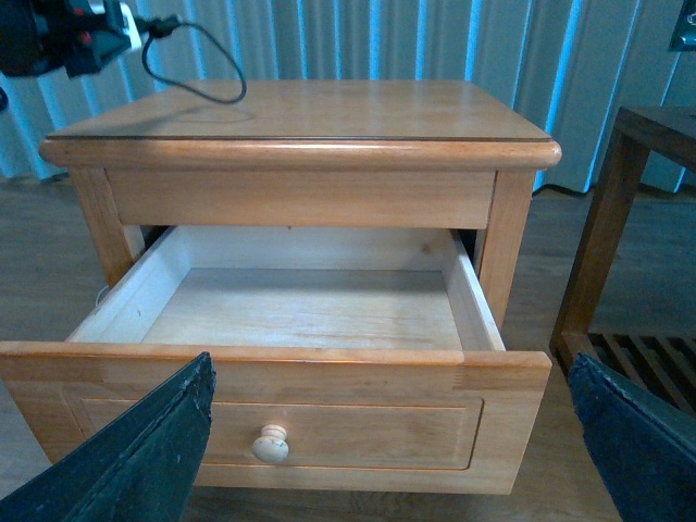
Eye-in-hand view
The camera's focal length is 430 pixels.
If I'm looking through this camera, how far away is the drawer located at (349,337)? 46.1 cm
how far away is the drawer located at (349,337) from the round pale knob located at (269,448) 18.0 cm
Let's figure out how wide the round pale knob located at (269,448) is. 2.3 cm
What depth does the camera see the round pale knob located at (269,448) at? 29.7 cm
